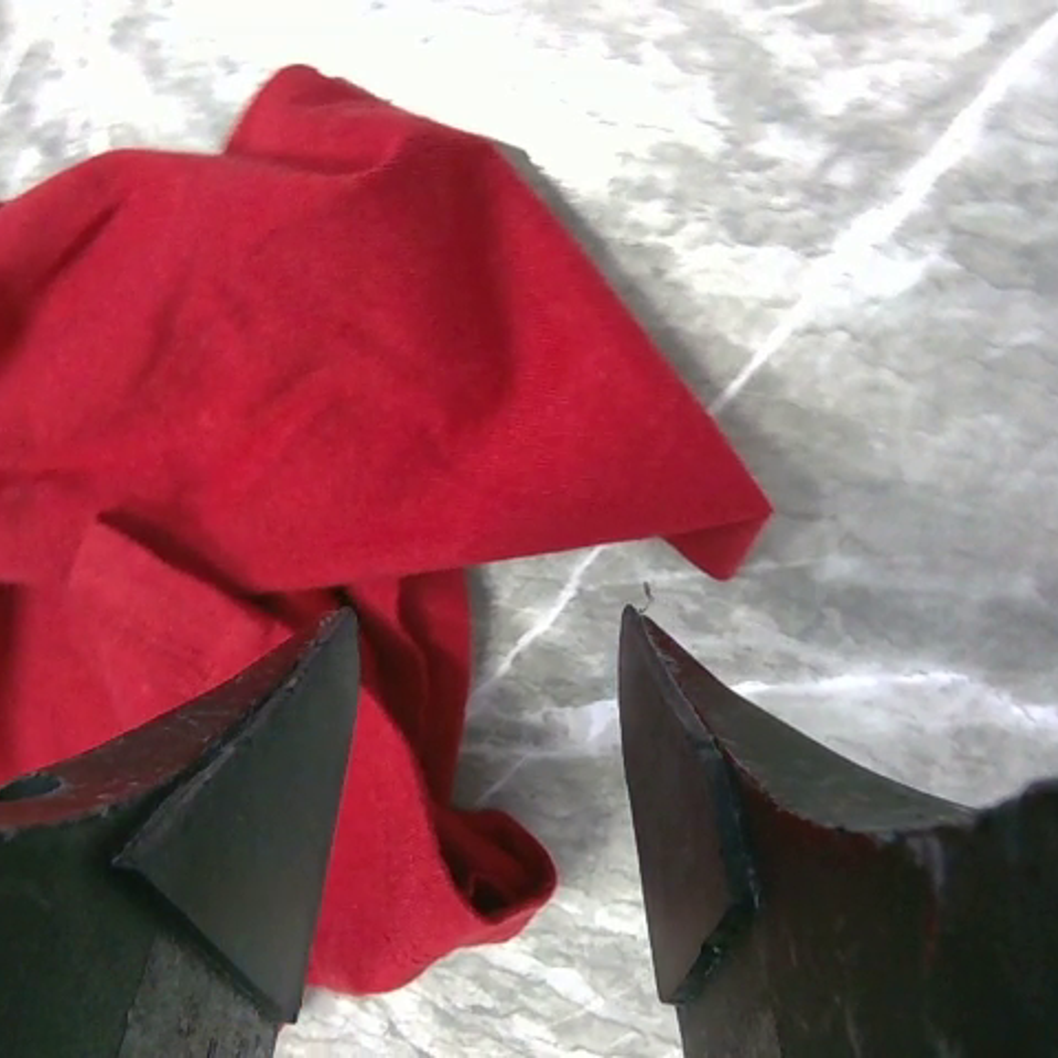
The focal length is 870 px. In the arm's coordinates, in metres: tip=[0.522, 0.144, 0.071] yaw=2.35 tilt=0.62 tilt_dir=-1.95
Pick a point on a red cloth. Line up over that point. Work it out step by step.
Red cloth: at (148, 402)
Spot straight below the gripper: (531, 572)
Error right in the picture ≈ -0.082 m
Error up in the picture ≈ 0.033 m
Picture right, in the arm's axes = (cos(yaw), sin(yaw)) = (cos(2.35), sin(2.35)) = (-0.703, 0.711)
Picture up, in the arm's axes = (-sin(yaw), cos(yaw)) = (-0.711, -0.703)
Move = error right * picture right + error up * picture up = -0.082 * (-0.703, 0.711) + 0.033 * (-0.711, -0.703) = (0.034, -0.082) m
Goal = tip + move = (0.522, 0.144) + (0.034, -0.082) = (0.556, 0.062) m
Distance to move = sqrt(0.034^2 + (-0.082)^2) = 0.089 m
Already lined up (within 0.02 m)? 0.089 >= 0.02, so no
